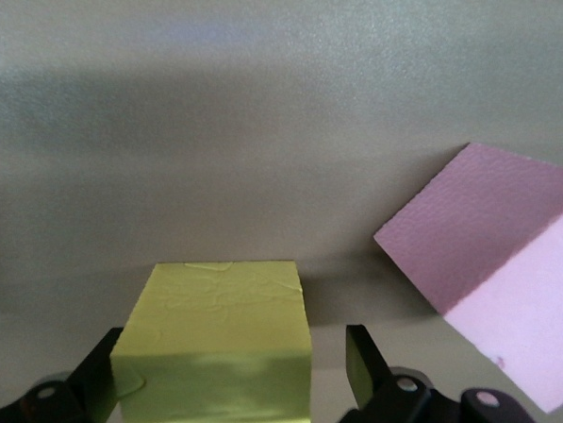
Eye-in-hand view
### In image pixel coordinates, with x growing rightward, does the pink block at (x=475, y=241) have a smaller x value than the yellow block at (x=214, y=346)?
no

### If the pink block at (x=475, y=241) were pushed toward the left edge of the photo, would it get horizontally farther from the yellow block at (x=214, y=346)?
no

